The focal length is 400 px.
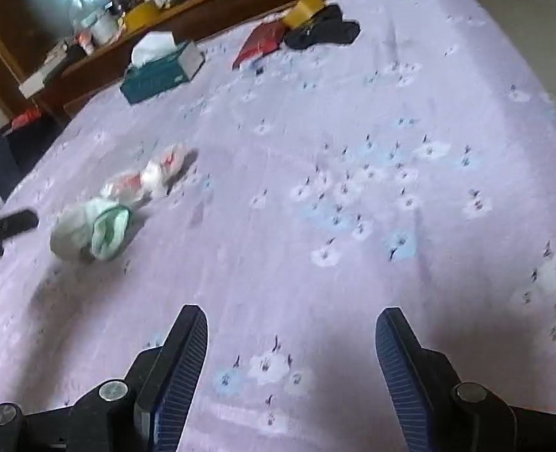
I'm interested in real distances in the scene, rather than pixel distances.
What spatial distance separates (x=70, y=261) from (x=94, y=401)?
394mm

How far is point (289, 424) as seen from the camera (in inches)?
7.61

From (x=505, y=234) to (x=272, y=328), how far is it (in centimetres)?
15.5

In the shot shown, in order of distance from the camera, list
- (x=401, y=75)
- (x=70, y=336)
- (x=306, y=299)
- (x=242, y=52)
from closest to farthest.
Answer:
(x=306, y=299) → (x=70, y=336) → (x=401, y=75) → (x=242, y=52)

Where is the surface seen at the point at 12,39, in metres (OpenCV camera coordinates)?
(-1.035, -0.707, 1.139)

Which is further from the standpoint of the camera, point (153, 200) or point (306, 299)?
point (153, 200)

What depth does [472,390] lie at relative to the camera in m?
0.07

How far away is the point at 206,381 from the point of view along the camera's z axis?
0.773 ft

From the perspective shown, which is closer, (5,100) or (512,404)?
(512,404)

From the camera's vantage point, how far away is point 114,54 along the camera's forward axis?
3.334 feet

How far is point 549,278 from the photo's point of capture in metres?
0.17

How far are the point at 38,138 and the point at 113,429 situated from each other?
1526mm

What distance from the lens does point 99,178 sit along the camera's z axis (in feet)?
1.75

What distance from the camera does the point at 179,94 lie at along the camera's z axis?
62.1 centimetres

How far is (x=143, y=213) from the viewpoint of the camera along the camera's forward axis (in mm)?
409

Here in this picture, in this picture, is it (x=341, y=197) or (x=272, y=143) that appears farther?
(x=272, y=143)

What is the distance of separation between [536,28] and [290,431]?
242.5 centimetres

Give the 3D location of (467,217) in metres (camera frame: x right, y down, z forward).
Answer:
(0.121, -0.005, 0.231)

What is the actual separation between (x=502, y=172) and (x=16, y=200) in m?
0.80

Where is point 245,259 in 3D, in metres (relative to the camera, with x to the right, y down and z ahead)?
(-0.024, 0.026, 0.296)

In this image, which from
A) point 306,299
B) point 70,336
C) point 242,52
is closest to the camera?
point 306,299

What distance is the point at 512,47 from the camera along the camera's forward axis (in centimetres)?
33.8

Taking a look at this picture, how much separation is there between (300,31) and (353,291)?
1.489ft
